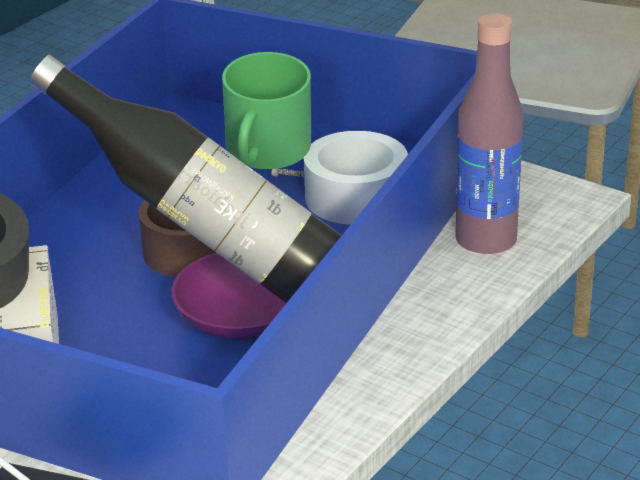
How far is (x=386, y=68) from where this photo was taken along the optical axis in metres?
1.628

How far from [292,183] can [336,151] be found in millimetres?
58

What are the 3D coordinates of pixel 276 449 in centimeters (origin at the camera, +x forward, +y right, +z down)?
(123.9, -3.5, 16.8)

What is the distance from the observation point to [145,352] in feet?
4.468

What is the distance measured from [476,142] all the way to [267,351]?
0.351 metres

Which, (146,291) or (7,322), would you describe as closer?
(7,322)

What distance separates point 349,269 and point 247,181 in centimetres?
11.4

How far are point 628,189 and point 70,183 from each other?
5.408ft

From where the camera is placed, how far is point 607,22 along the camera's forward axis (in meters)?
2.791

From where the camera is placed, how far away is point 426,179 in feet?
4.732

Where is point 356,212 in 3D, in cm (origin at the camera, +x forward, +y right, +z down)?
(151.9, 3.6, -2.7)

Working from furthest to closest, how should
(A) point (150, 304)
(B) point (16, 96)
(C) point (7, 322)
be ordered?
(B) point (16, 96) > (A) point (150, 304) > (C) point (7, 322)

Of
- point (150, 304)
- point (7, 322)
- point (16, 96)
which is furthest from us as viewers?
point (16, 96)

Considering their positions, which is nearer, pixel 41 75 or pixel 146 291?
pixel 41 75

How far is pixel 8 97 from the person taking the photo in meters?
3.596

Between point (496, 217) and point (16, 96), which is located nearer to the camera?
point (496, 217)

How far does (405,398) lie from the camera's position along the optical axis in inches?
51.33

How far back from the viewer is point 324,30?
1636 millimetres

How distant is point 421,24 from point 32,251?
5.134 feet

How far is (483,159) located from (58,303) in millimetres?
415

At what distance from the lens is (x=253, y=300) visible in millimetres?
1417

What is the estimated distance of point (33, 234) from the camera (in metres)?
1.528

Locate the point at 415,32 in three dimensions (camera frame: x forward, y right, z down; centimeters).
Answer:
(277.7, 17.2, -37.3)
